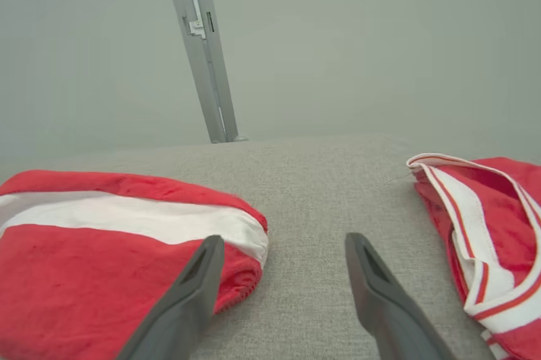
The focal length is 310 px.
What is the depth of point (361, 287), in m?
0.09
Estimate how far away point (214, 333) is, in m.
0.18
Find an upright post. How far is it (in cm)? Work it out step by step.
Location: (205, 73)
Edges: (192, 73), (224, 65)
Size in the image = sqrt((224 - 192)^2 + (73 - 65)^2) = 33 px
Real size: about 7.3 cm
Distance = focal length * real size / size in the image = 310 * 7.3 / 33 = 68.6 cm
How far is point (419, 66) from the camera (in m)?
0.62
